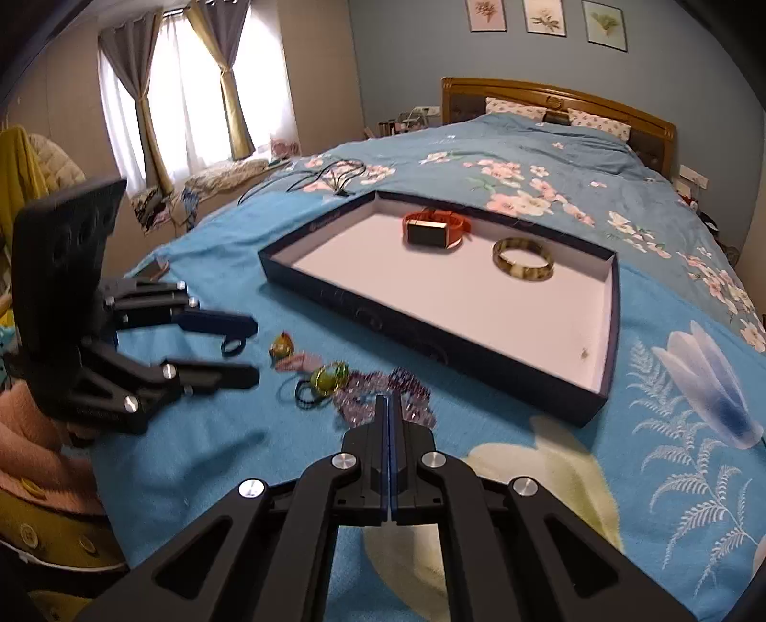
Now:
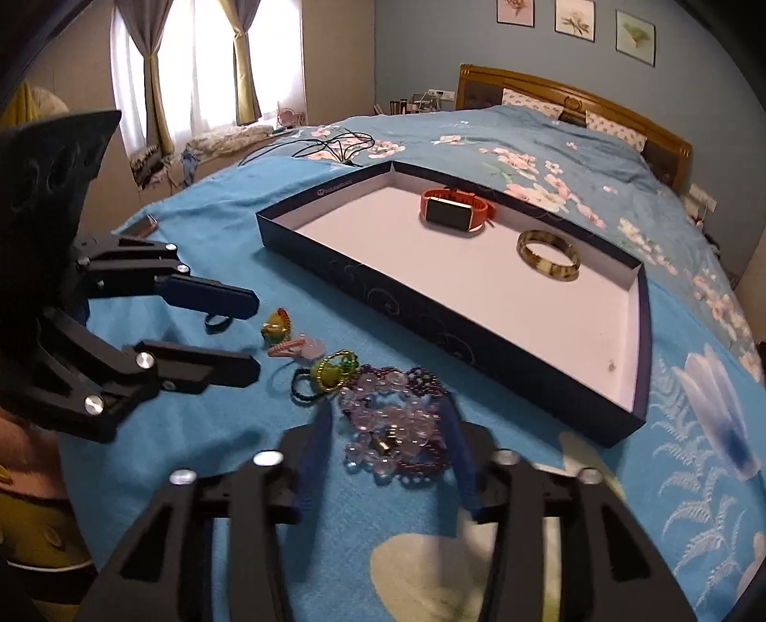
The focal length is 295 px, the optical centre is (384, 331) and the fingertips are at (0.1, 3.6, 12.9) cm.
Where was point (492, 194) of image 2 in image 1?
[468, 210]
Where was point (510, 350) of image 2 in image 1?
[477, 350]
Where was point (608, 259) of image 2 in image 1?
[582, 255]
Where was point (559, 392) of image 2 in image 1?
[527, 382]
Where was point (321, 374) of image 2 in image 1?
[319, 382]
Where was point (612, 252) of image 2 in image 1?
[585, 248]
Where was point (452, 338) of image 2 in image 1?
[427, 345]
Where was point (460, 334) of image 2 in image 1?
[434, 340]
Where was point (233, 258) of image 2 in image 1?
[241, 293]
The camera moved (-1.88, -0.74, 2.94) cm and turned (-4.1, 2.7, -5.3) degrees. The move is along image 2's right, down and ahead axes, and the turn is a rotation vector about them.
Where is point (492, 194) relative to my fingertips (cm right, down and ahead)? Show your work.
In image 1: (468, 210)
Lens distortion: too large to triangulate
Estimated depth ≈ 26.1 cm
Right of the camera ≈ 11.0 cm
Down from the camera ≈ -13.9 cm
Offset = (right, down, depth) − fingertips = (11.0, -13.9, 26.1) − (0.1, 3.6, 12.9) = (10.9, -17.5, 13.2) cm
Between the fingers? no
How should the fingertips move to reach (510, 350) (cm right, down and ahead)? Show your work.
In image 1: (477, 350)
Lens distortion: too large to triangulate
Estimated depth ≈ 13.5 cm
Right of the camera ≈ 6.2 cm
Down from the camera ≈ 0.9 cm
Offset = (right, down, depth) − fingertips = (6.2, 0.9, 13.5) − (0.1, 3.6, 12.9) = (6.1, -2.7, 0.6) cm
Between the fingers? no
